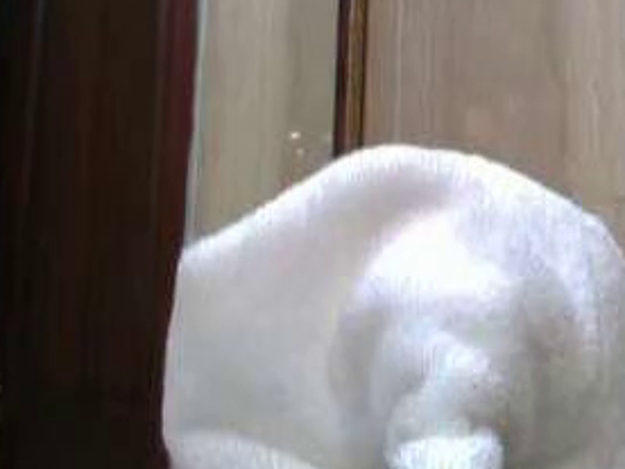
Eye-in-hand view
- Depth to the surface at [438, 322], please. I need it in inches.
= 7.6
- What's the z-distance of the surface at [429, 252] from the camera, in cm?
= 20.5
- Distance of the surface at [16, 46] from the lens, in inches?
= 60.9
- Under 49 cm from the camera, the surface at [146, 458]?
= no
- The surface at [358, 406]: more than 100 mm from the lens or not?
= yes
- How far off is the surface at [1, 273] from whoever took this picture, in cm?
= 147.3
